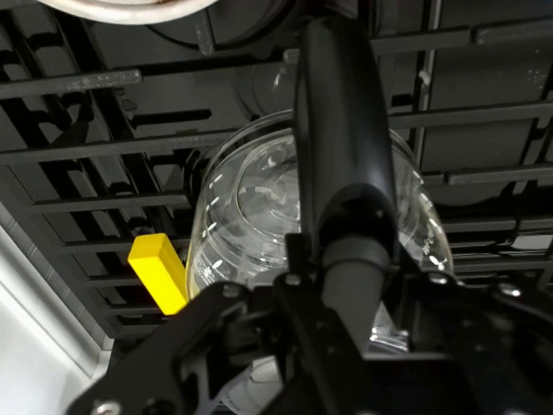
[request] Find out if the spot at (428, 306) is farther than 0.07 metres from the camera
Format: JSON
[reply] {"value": true}
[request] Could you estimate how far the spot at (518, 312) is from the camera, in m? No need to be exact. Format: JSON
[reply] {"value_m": 0.11}
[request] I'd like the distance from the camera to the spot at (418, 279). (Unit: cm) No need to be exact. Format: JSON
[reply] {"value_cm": 13}
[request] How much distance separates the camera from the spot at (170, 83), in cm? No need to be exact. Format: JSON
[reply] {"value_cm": 29}
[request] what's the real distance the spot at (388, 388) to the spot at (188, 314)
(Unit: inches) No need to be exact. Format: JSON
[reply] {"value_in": 2}
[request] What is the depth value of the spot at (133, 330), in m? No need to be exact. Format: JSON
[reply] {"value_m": 0.45}
